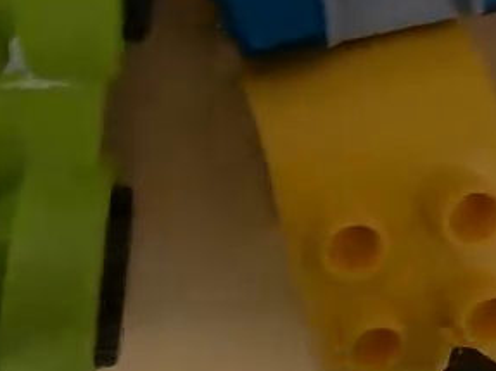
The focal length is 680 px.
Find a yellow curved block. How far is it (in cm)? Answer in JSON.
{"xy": [384, 135], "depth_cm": 8.9}
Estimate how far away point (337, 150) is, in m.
0.089
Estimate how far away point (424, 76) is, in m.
0.089
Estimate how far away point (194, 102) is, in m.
0.108
